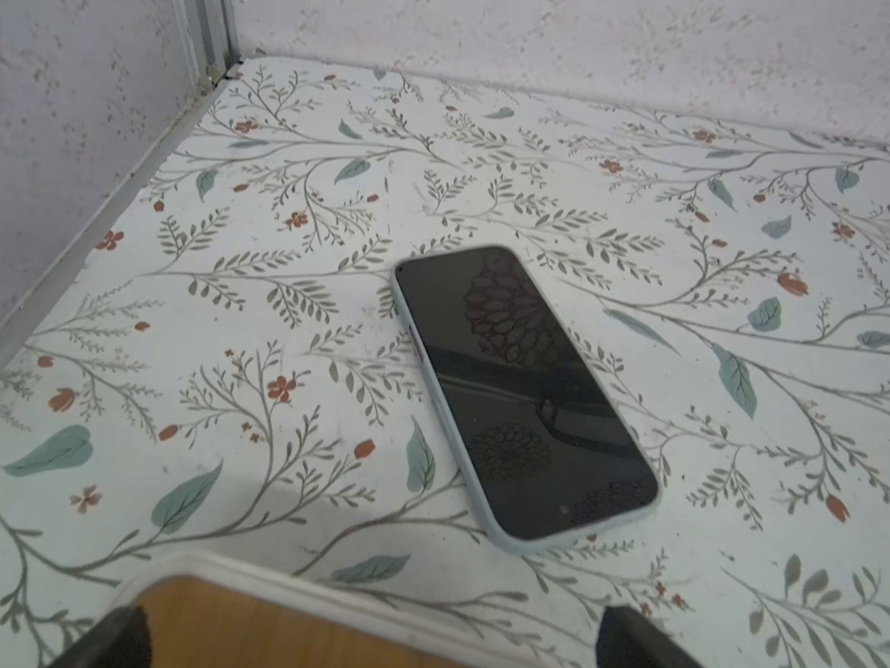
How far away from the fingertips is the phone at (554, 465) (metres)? 0.114 metres
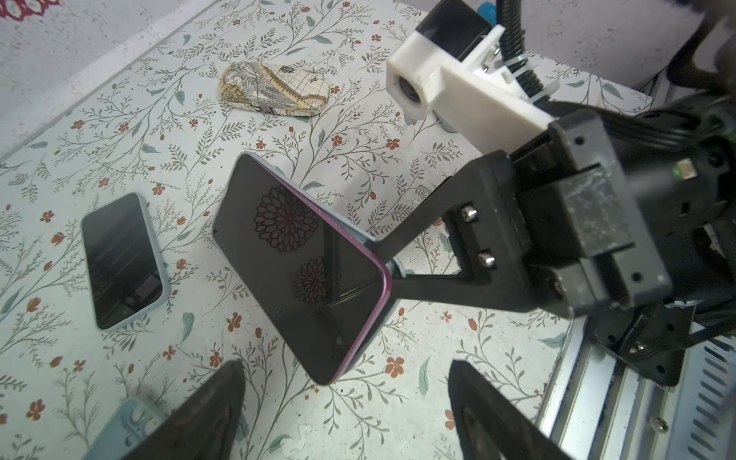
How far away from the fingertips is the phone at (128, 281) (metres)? 0.298 metres
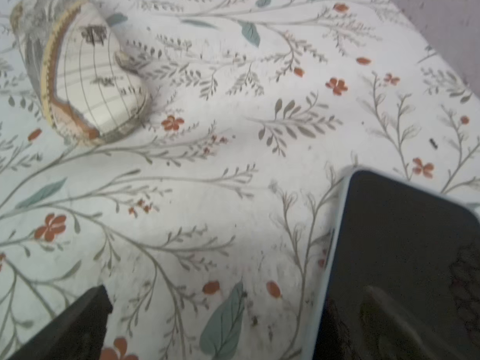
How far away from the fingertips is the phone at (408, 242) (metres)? 0.100 metres
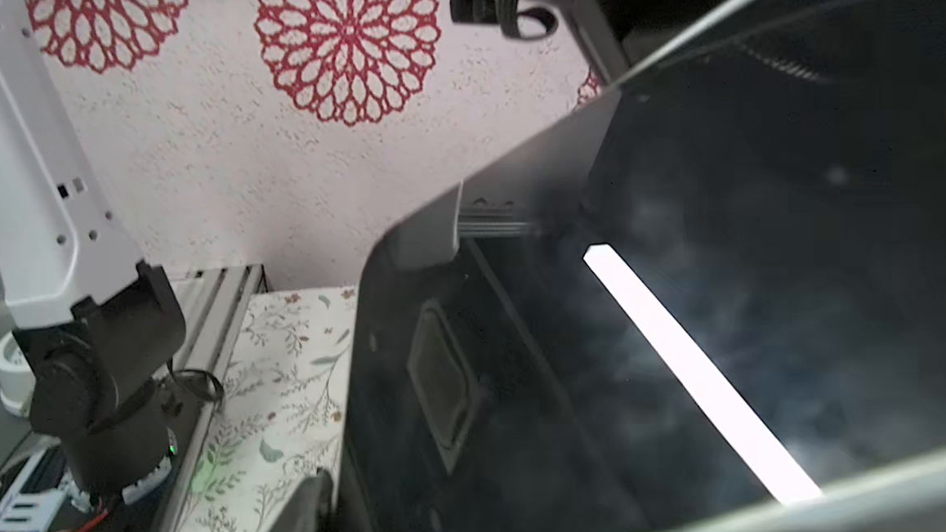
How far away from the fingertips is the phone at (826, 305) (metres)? 0.068 metres
